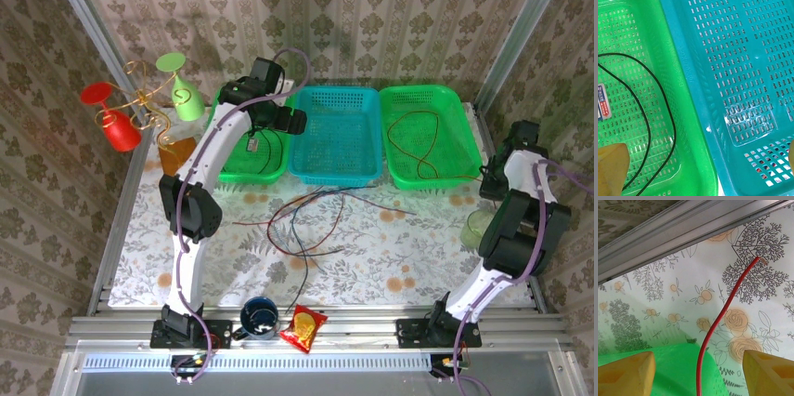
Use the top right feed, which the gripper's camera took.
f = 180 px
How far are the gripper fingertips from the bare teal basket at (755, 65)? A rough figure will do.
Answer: 24 cm
